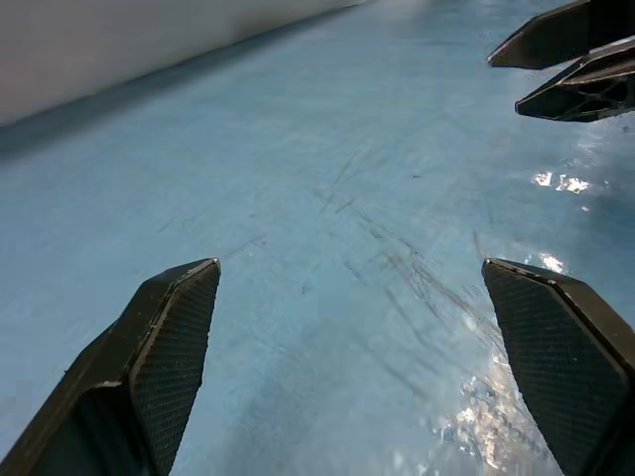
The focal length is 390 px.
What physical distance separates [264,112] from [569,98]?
0.229 metres

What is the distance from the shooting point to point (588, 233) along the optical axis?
0.565ft

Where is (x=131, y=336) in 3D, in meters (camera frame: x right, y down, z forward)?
(-0.032, 0.016, 0.066)

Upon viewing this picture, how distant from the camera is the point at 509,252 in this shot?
170 millimetres

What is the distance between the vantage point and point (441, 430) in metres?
0.118

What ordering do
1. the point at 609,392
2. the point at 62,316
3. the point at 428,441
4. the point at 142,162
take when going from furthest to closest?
the point at 142,162
the point at 62,316
the point at 428,441
the point at 609,392

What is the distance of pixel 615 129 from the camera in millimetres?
234

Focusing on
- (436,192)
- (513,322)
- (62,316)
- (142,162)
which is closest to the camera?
(513,322)

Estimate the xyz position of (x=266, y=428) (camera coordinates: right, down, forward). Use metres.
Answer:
(-0.017, 0.059, 0.124)

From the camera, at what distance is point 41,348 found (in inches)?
6.37

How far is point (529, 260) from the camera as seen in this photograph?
0.541ft

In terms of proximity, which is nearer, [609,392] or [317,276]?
[609,392]

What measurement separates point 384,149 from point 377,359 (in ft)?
0.507

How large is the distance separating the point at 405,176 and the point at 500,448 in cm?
15.0

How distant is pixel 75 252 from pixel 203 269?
6.14 inches

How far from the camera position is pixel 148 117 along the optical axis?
0.356 metres

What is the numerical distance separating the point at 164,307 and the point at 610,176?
22.6 centimetres

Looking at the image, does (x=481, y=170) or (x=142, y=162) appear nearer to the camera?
(x=481, y=170)

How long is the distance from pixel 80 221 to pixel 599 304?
10.10 inches

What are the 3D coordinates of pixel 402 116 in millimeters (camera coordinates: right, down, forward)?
(61, -92, 285)

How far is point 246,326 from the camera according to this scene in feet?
0.511

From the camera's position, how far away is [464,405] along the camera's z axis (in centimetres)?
12.2

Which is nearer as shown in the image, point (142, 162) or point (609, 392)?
point (609, 392)
